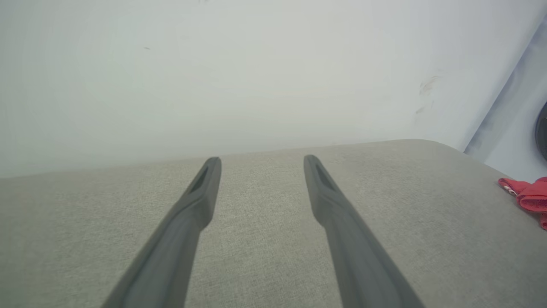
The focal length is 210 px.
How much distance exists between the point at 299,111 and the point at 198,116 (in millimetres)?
262

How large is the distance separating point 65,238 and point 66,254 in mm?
24

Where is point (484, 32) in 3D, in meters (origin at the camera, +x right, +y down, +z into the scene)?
(0.703, -0.379, 0.651)

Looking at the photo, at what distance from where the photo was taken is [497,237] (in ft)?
0.864

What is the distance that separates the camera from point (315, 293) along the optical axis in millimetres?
183

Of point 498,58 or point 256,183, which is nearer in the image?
point 256,183

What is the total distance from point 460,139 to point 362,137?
1.873ft

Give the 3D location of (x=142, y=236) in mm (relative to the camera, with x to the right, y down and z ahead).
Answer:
(-136, 93, 216)

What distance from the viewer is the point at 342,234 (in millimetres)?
66

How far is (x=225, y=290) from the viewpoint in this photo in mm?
178

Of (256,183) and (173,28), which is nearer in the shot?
(256,183)

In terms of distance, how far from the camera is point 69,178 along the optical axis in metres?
0.298

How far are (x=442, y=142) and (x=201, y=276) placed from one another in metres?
1.059

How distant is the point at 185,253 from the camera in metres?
0.068

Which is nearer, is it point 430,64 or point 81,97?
point 81,97

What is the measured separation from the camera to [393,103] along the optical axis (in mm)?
677

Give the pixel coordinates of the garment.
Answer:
[527,197]

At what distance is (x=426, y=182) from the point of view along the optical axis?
0.359 metres

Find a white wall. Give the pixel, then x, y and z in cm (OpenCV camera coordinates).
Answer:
(214, 77), at (-12.6, -15.2, 45.6)
